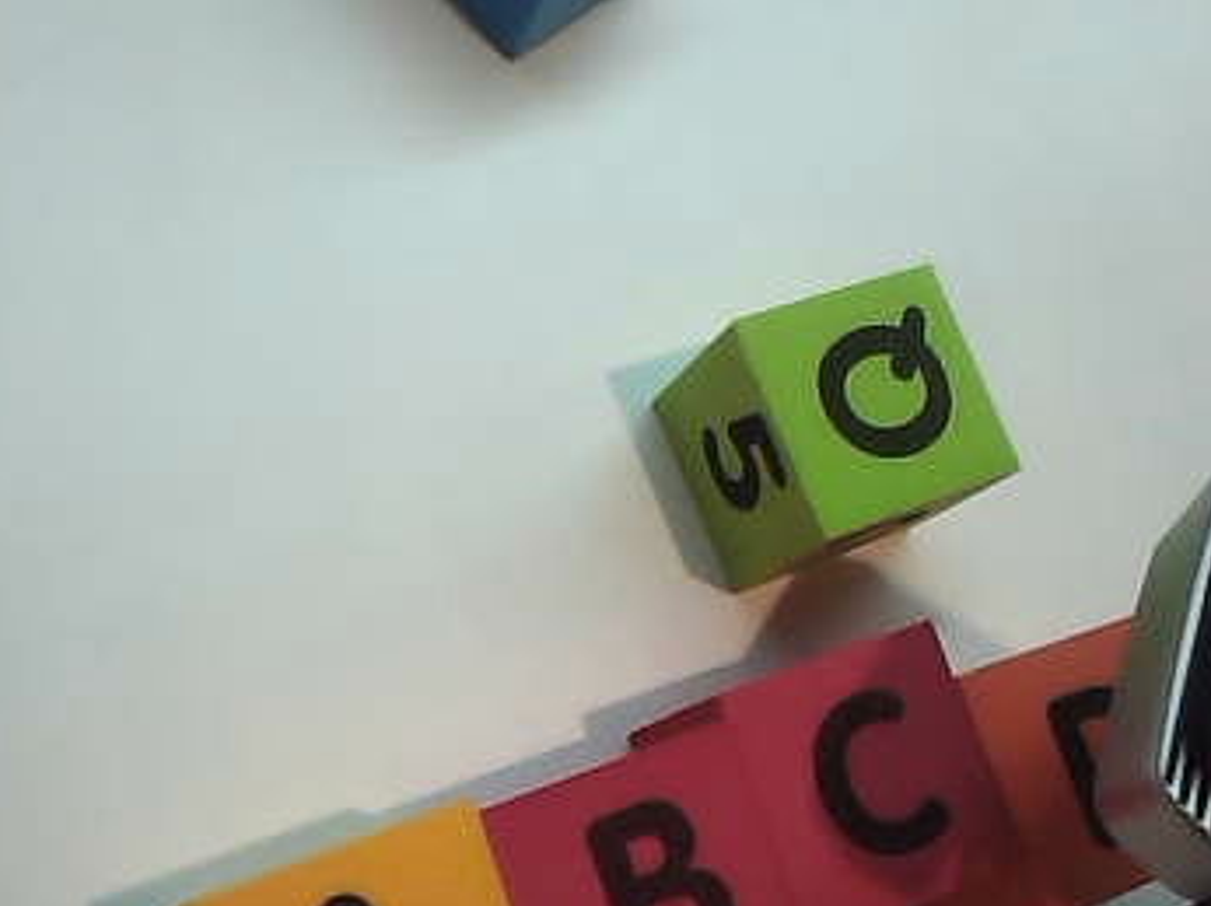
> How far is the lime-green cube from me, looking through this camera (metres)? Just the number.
0.327
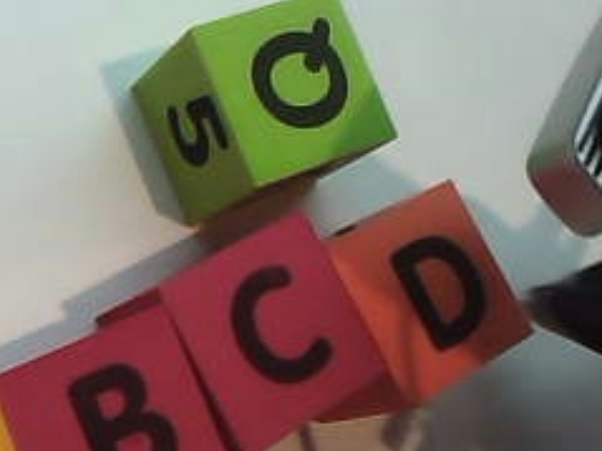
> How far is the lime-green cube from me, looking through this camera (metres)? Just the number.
0.324
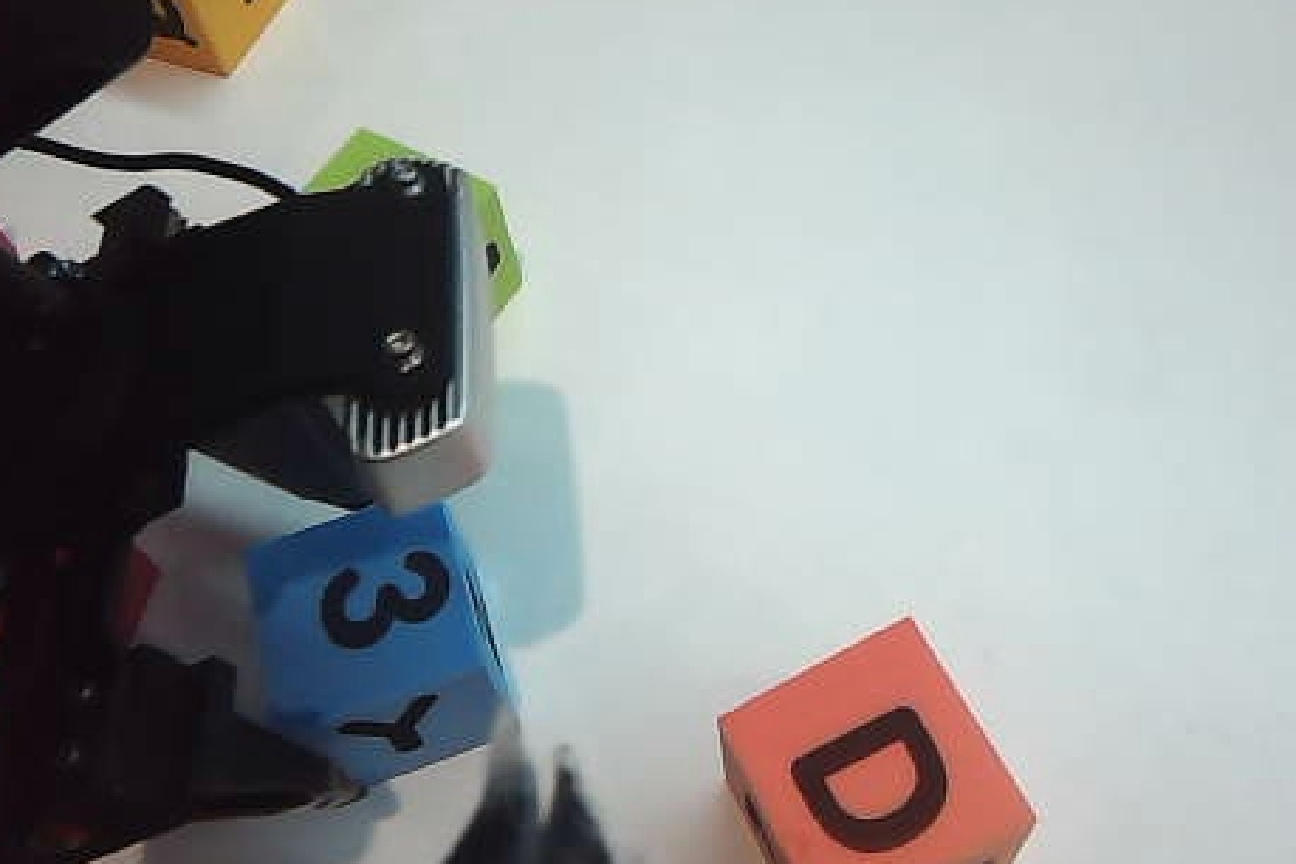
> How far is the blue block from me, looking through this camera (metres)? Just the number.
0.299
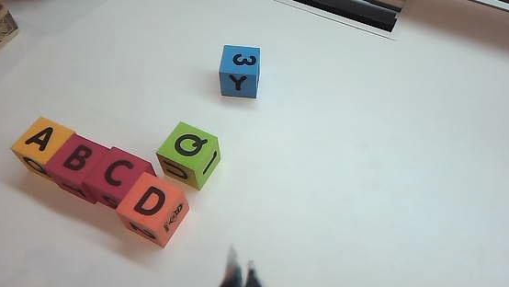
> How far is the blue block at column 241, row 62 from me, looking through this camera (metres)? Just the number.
0.562
